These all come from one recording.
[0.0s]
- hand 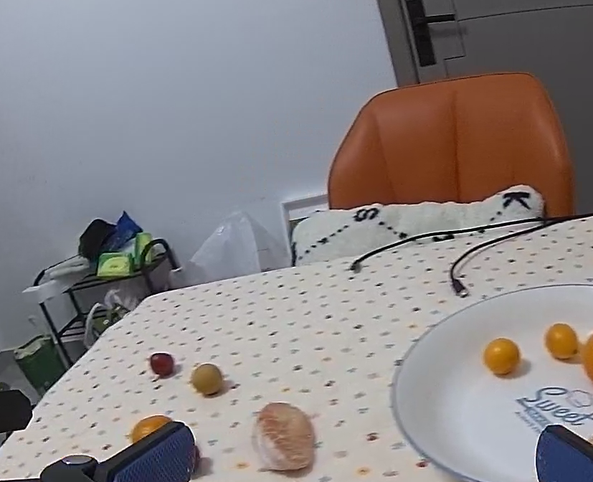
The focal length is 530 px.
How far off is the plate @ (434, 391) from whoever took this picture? About 12.8 inches.
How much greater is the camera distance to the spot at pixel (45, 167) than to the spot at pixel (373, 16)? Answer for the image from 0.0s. About 19.2 inches further away.
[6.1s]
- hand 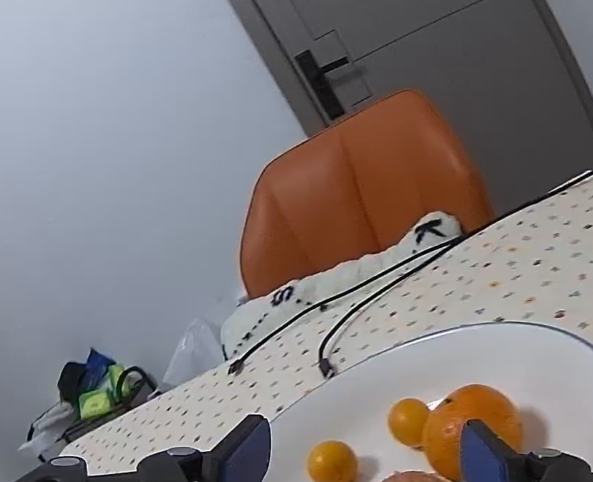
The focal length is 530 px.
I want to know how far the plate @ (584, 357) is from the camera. 7.2 inches or so.
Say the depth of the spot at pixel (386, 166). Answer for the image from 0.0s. Estimated at 39.9 inches.
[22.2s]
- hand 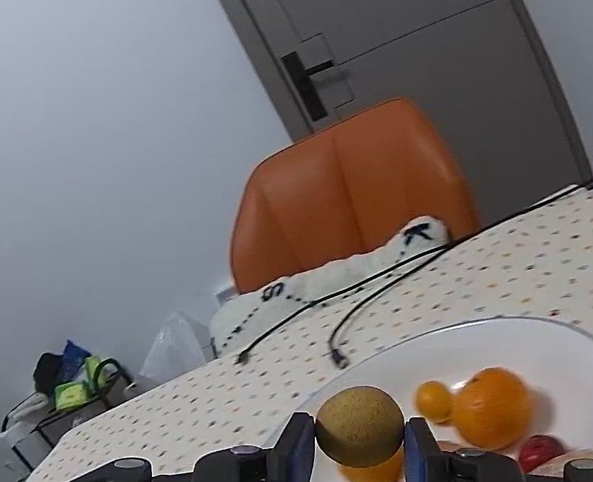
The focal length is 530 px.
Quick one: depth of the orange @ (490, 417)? That's 9.1 inches.
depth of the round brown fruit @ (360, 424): Maybe 5.2 inches.
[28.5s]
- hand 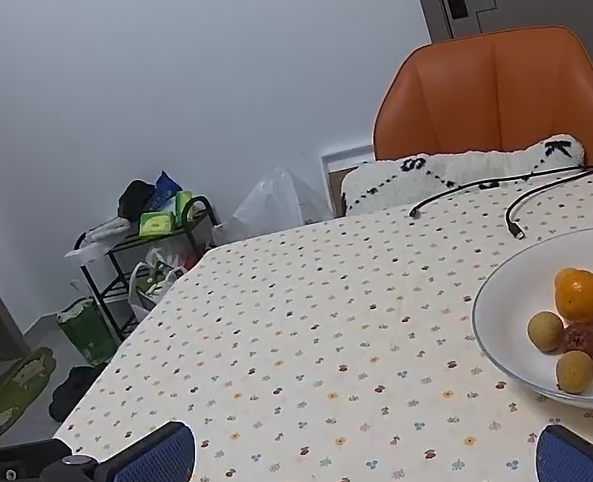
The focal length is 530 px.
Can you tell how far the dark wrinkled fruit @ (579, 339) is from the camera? Around 11.9 inches.
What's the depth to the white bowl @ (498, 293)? Looks like 14.7 inches.
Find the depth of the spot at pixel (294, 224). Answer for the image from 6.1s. 37.3 inches.
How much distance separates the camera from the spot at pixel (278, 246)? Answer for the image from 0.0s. 74.8 inches from the camera.
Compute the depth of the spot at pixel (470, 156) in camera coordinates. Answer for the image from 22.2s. The depth is 65.8 inches.
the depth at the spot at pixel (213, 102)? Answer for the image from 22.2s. I'd estimate 67.6 inches.
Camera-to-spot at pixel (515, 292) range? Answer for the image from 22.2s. Estimated at 15.3 inches.
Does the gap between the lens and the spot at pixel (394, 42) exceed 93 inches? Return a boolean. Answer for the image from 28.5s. False
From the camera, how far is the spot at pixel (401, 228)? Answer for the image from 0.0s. Depth: 35.7 inches.
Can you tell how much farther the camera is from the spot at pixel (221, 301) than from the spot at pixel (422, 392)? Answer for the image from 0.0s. by 12.5 inches
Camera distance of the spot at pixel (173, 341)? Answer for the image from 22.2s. It's about 66.5 inches away.
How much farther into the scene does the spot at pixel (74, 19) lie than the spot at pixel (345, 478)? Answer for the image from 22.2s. 55.6 inches, approximately.
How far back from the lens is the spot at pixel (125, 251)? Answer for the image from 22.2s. Approximately 74.0 inches.
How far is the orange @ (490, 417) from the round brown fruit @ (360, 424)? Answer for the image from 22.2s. The distance is about 5.0 inches.
